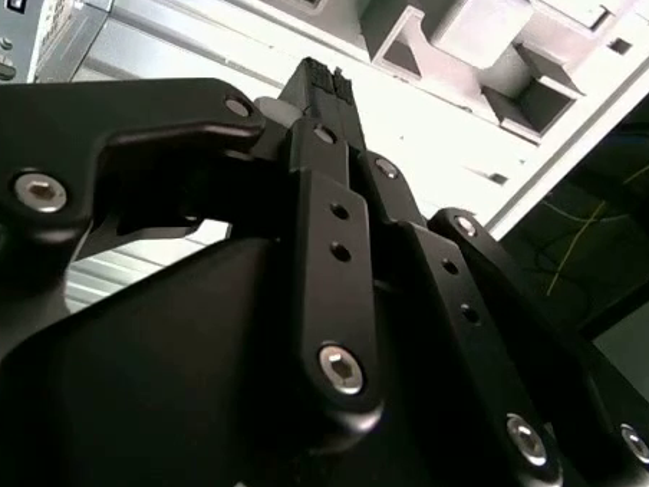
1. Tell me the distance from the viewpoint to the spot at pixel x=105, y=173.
9.1 centimeters.
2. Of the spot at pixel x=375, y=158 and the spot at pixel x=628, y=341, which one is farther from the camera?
The spot at pixel x=628, y=341.
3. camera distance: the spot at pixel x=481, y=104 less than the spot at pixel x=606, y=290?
Yep.
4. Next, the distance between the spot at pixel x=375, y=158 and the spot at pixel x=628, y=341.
196.3 centimeters.
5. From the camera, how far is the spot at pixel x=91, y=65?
34.9 centimeters.
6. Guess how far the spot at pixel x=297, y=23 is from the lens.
34.3 centimeters.
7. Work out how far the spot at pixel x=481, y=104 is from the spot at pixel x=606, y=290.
162.3 centimeters.
